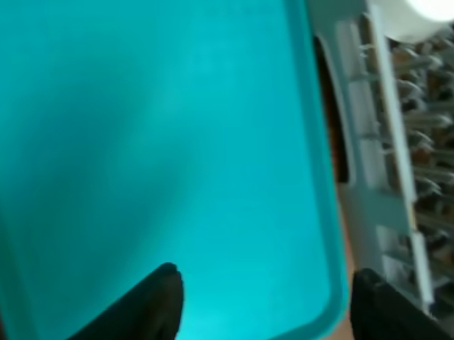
Question: How far is the teal tray located at x=118, y=62 in front of your fingers, counting only the gripper's forward direction? Round it.
Answer: It's 10 in.

Question: For alignment with the teal tray located at x=118, y=62, would you move the gripper left or right?
Answer: Left, judging by the image.

